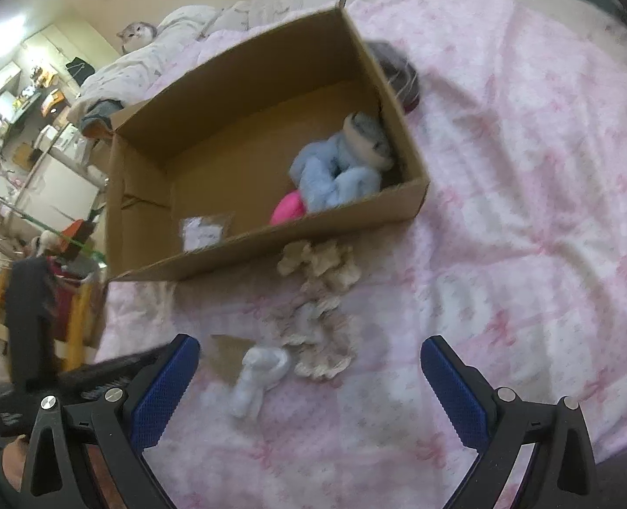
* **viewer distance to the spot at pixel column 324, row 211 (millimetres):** 150
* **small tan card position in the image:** column 230, row 352
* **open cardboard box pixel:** column 147, row 169
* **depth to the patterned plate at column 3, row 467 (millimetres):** No patterned plate in view
